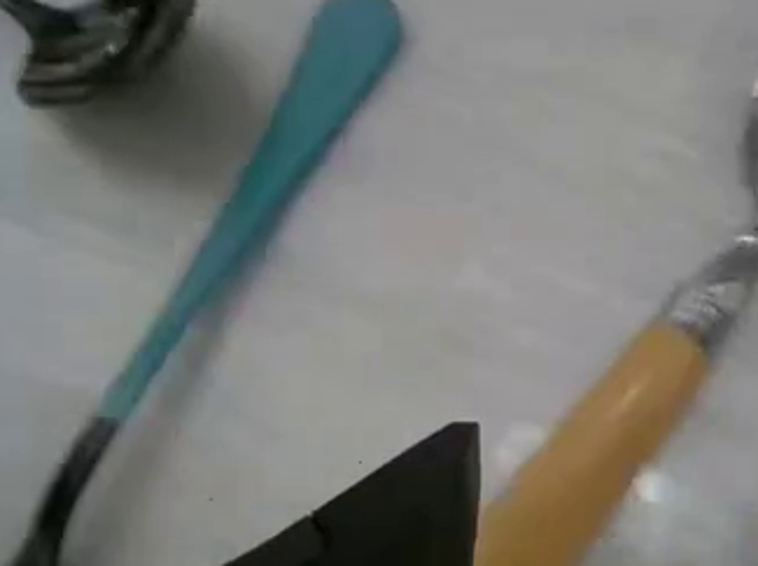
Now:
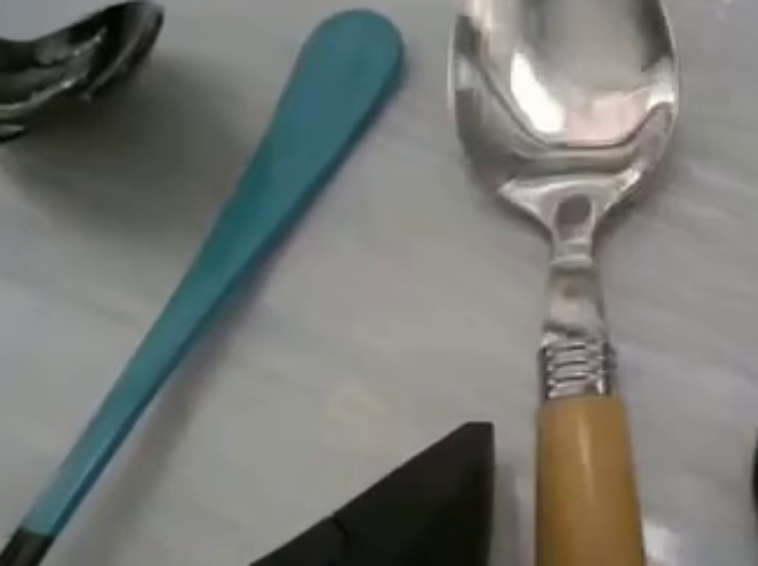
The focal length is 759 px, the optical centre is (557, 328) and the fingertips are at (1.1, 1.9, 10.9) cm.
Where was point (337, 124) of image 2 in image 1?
[337, 97]
